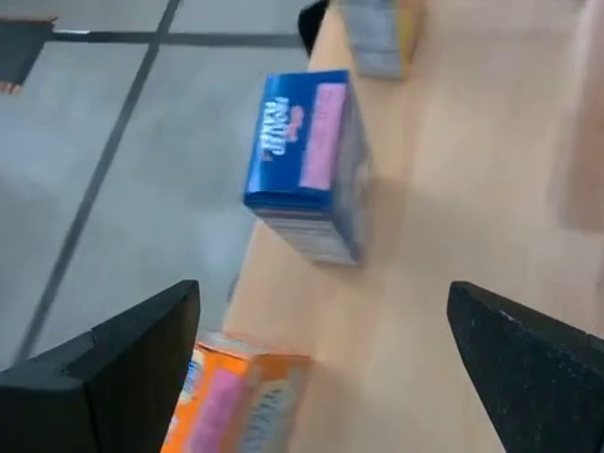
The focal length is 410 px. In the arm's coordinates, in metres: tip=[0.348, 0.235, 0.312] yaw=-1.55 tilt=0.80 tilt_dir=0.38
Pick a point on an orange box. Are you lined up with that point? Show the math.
Orange box: at (240, 402)
Where the gripper would land, going straight down: (400, 353)
Gap right in the image ≈ -0.054 m
Gap up in the image ≈ -0.026 m
Image right, in the arm's axes = (cos(yaw), sin(yaw)) = (cos(-1.55), sin(-1.55)) = (0.021, -1.000)
Image up, in the arm's axes = (-sin(yaw), cos(yaw)) = (1.000, 0.021)
Move = gap right × image right + gap up × image up = -0.054 × (0.021, -1.000) + (-0.026) × (1.000, 0.021) = (-0.027, 0.053) m
New position = tip + move = (0.348, 0.235) + (-0.027, 0.053) = (0.321, 0.288) m
Length of the move = √((-0.027)² + 0.053²) = 0.059 m
Lined up (within 0.02 m)? 0.059 ≥ 0.02, so no
